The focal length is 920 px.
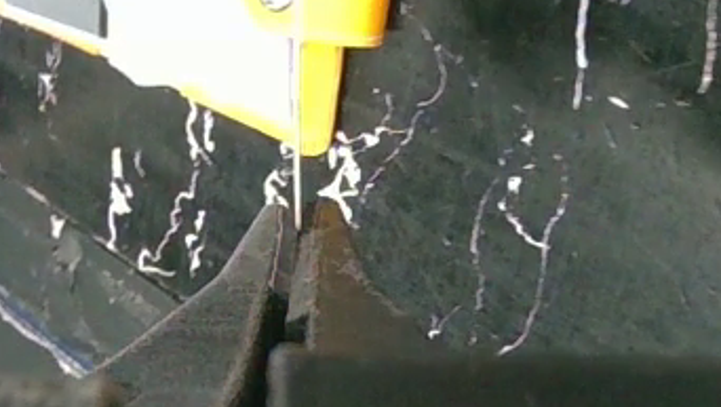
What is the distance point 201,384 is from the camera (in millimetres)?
77

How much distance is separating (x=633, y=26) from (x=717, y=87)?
2.2 cm

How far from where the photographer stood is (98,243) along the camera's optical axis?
358mm

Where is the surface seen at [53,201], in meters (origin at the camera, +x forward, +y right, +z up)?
(0.367, -0.124, 0.001)

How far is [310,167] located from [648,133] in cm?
10.4

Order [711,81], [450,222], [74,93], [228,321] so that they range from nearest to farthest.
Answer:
1. [228,321]
2. [711,81]
3. [450,222]
4. [74,93]

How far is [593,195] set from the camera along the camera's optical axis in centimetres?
22.0

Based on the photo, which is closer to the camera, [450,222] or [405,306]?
[450,222]

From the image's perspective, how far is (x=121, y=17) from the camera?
0.966ft

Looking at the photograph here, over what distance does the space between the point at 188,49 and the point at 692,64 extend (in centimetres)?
15.3

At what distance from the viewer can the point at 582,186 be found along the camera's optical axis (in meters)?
0.221

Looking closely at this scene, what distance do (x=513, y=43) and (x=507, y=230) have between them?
0.163 ft

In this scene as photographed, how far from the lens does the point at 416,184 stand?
0.251 m

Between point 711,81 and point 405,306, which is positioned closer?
point 711,81

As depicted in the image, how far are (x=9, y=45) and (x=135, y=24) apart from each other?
0.086 m

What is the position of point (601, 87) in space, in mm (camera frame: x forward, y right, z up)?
(209, 55, 27)

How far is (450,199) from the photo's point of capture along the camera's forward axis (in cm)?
24.6

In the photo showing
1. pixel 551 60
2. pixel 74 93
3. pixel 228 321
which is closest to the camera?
pixel 228 321

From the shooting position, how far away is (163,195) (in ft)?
1.053

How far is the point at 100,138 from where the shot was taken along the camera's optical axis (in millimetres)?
333

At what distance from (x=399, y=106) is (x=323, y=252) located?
133 mm

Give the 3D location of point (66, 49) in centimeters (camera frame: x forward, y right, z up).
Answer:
(32.8, -10.7, 5.6)

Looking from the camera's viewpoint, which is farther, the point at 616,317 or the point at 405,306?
the point at 405,306
